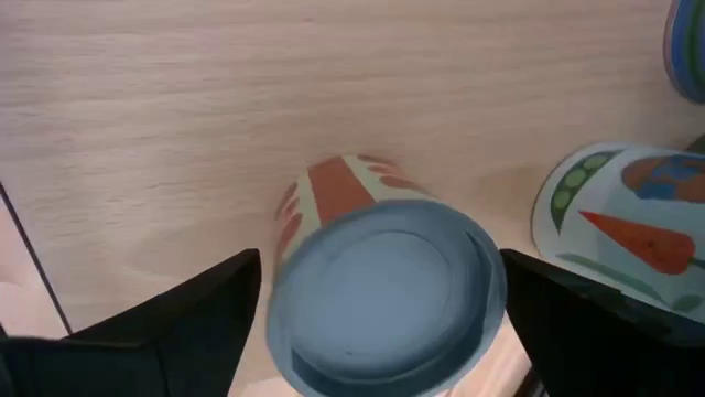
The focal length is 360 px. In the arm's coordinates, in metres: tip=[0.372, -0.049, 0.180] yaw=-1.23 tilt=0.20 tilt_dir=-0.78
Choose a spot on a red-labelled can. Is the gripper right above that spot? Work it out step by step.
Red-labelled can: pixel (379, 292)
Spot straight below the gripper: (383, 261)
Offset right in the image ≈ -0.005 m
Offset up in the image ≈ -0.002 m
Image right, in the arm's axes = (cos(yaw), sin(yaw)) = (cos(-1.23), sin(-1.23)) = (0.334, -0.942)
Image up, in the arm's axes = (-sin(yaw), cos(yaw)) = (0.942, 0.334)
Move = offset right × image right + offset up × image up = -0.005 × (0.334, -0.942) + (-0.002) × (0.942, 0.334) = (-0.004, 0.004) m
New position = tip + move = (0.372, -0.049) + (-0.004, 0.004) = (0.368, -0.045) m
Length of the move = √((-0.004)² + 0.004²) = 0.006 m
Lined up (within 0.02 m)? 0.006 < 0.02, so yes
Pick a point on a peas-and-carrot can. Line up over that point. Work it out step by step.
Peas-and-carrot can: pixel (617, 221)
Spot straight below the gripper: (383, 261)
Offset right in the image ≈ 0.081 m
Offset up in the image ≈ 0.010 m
Image right, in the arm's axes = (cos(yaw), sin(yaw)) = (cos(-1.23), sin(-1.23)) = (0.334, -0.942)
Image up, in the arm's axes = (-sin(yaw), cos(yaw)) = (0.942, 0.334)
Move = offset right × image right + offset up × image up = 0.081 × (0.334, -0.942) + 0.010 × (0.942, 0.334) = (0.036, -0.073) m
New position = tip + move = (0.372, -0.049) + (0.036, -0.073) = (0.408, -0.122) m
Length of the move = √(0.036² + (-0.073)²) = 0.081 m
Lined up before moving (within 0.02 m)? 0.081 ≥ 0.02, so no
